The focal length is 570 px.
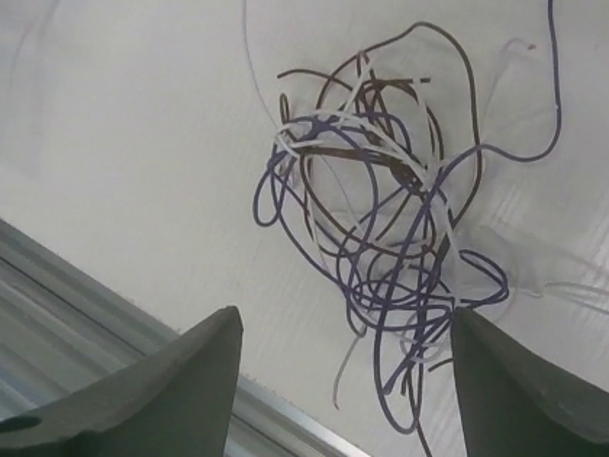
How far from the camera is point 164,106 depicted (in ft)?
1.148

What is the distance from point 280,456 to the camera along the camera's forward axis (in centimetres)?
32.9

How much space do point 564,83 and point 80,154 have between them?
0.941 ft

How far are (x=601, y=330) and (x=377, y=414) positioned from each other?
0.124 m

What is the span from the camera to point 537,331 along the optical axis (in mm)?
274

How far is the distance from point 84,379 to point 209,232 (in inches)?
5.35

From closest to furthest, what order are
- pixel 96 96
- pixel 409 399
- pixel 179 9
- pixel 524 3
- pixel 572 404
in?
pixel 572 404 → pixel 524 3 → pixel 409 399 → pixel 179 9 → pixel 96 96

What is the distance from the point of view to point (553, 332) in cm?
27.2

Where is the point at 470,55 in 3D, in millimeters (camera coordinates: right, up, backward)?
(84, 86, -283)

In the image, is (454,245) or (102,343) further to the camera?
(102,343)

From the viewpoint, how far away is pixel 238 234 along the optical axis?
0.334 meters

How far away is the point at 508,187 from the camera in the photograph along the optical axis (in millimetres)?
278

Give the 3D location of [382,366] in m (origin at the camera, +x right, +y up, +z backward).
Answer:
(0.043, -0.074, -0.305)

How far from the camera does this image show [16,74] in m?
0.391

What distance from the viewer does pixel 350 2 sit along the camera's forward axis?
306 millimetres

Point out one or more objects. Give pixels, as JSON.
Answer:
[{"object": "cables", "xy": [374, 224]}]

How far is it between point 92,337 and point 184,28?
0.201m

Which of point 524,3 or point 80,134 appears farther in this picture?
point 80,134
